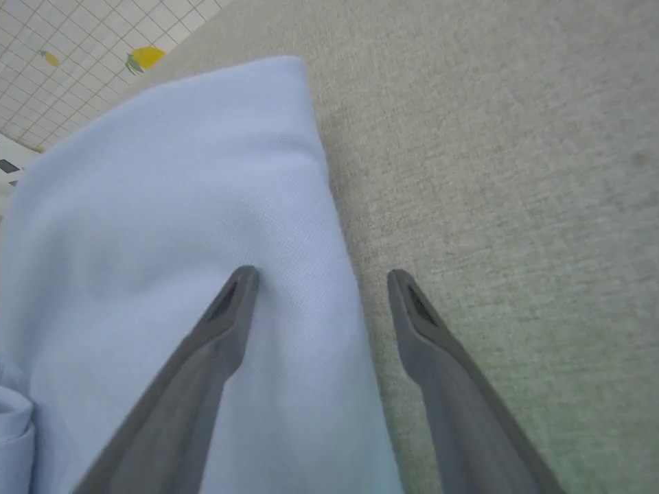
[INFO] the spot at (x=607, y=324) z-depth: 9.0 centimeters
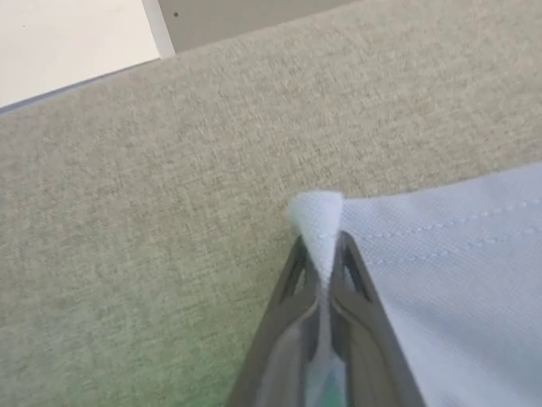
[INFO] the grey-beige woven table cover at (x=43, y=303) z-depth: 10.3 centimeters
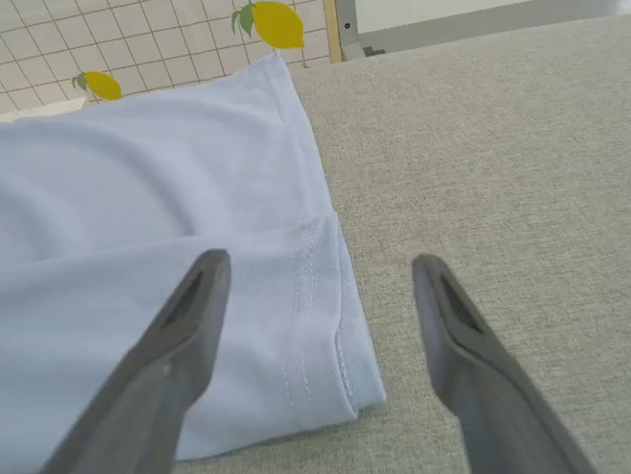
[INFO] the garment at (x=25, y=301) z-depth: 22.3 centimeters
